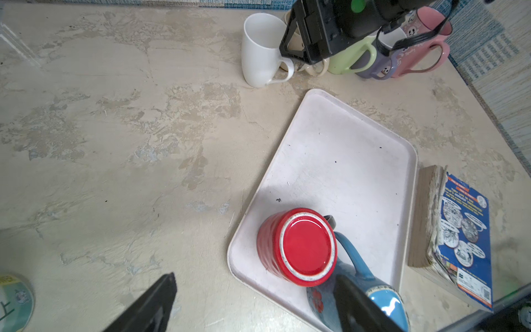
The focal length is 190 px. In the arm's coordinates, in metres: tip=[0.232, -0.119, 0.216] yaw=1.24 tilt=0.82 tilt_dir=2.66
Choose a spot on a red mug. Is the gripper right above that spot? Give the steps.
Red mug: at (296, 239)
Going straight down, the gripper lands at: (231, 244)
Error right in the image ≈ 0.072 m
Error up in the image ≈ 0.008 m
Image right, in the arm's axes = (cos(yaw), sin(yaw)) = (cos(1.24), sin(1.24)) = (0.325, 0.946)
Image up, in the arm's axes = (-sin(yaw), cos(yaw)) = (-0.946, 0.325)
Move = error right × image right + error up × image up = 0.072 × (0.325, 0.946) + 0.008 × (-0.946, 0.325) = (0.016, 0.071) m
Goal = tip + move = (0.232, -0.119) + (0.016, 0.071) = (0.248, -0.048) m
Length of the move = √(0.016² + 0.071²) = 0.073 m
Lined up (within 0.02 m)? 0.073 ≥ 0.02, so no
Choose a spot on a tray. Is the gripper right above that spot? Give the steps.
Tray: at (341, 170)
Going straight down, the gripper lands at: (231, 244)
Error right in the image ≈ 0.211 m
Error up in the image ≈ 0.122 m
Image right, in the arm's axes = (cos(yaw), sin(yaw)) = (cos(1.24), sin(1.24)) = (0.325, 0.946)
Image up, in the arm's axes = (-sin(yaw), cos(yaw)) = (-0.946, 0.325)
Move = error right × image right + error up × image up = 0.211 × (0.325, 0.946) + 0.122 × (-0.946, 0.325) = (-0.047, 0.239) m
Goal = tip + move = (0.232, -0.119) + (-0.047, 0.239) = (0.185, 0.120) m
Length of the move = √((-0.047)² + 0.239²) = 0.244 m
Lined up (within 0.02 m)? 0.244 ≥ 0.02, so no
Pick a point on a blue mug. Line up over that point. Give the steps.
Blue mug: at (379, 291)
Going straight down, the gripper lands at: (231, 244)
Error right in the image ≈ 0.153 m
Error up in the image ≈ -0.040 m
Image right, in the arm's axes = (cos(yaw), sin(yaw)) = (cos(1.24), sin(1.24)) = (0.325, 0.946)
Image up, in the arm's axes = (-sin(yaw), cos(yaw)) = (-0.946, 0.325)
Move = error right × image right + error up × image up = 0.153 × (0.325, 0.946) + (-0.040) × (-0.946, 0.325) = (0.088, 0.132) m
Goal = tip + move = (0.232, -0.119) + (0.088, 0.132) = (0.320, 0.013) m
Length of the move = √(0.088² + 0.132²) = 0.159 m
Already lined up (within 0.02 m)? 0.159 ≥ 0.02, so no
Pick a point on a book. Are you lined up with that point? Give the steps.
Book: at (448, 254)
Going straight down, the gripper lands at: (231, 244)
Error right in the image ≈ 0.360 m
Error up in the image ≈ -0.018 m
Image right, in the arm's axes = (cos(yaw), sin(yaw)) = (cos(1.24), sin(1.24)) = (0.325, 0.946)
Image up, in the arm's axes = (-sin(yaw), cos(yaw)) = (-0.946, 0.325)
Move = error right × image right + error up × image up = 0.360 × (0.325, 0.946) + (-0.018) × (-0.946, 0.325) = (0.134, 0.335) m
Goal = tip + move = (0.232, -0.119) + (0.134, 0.335) = (0.366, 0.216) m
Length of the move = √(0.134² + 0.335²) = 0.361 m
Lined up (within 0.02 m)? 0.361 ≥ 0.02, so no
